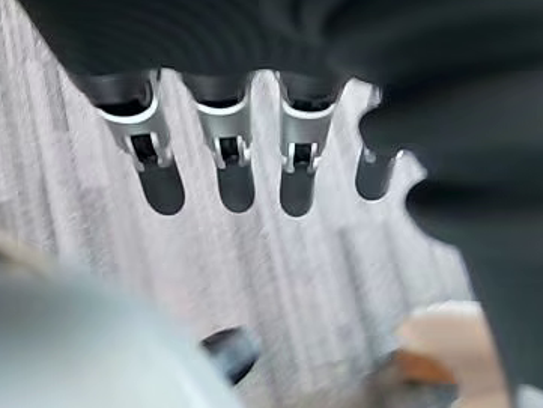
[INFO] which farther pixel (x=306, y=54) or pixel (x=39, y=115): pixel (x=39, y=115)
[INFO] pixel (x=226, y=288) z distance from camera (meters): 0.572
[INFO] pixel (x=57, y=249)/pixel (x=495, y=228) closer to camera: pixel (x=495, y=228)
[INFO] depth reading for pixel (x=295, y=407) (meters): 0.546
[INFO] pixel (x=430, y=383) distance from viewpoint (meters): 0.575
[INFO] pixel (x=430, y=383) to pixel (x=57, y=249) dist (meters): 0.503
